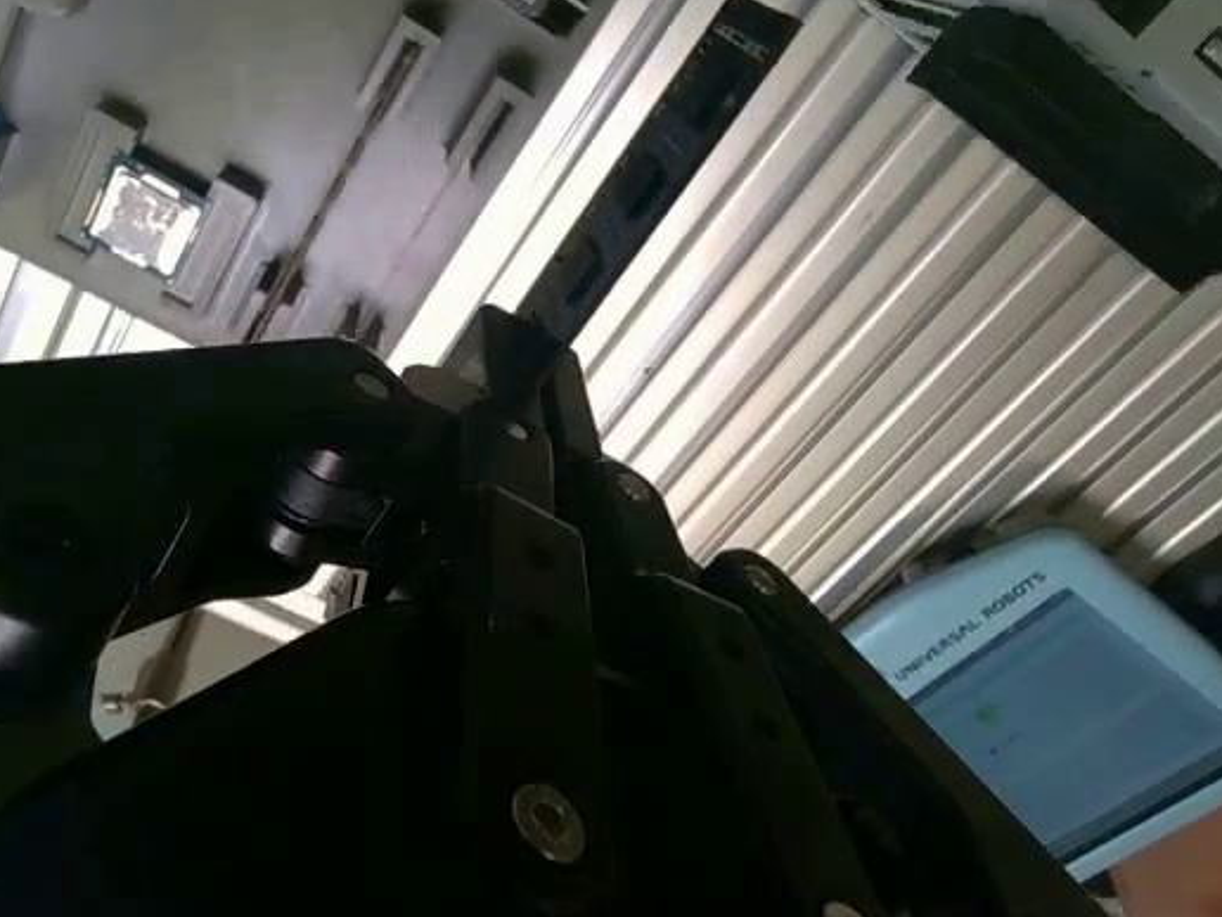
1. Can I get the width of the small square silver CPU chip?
3.6 cm
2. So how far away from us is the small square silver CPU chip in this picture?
33.7 cm
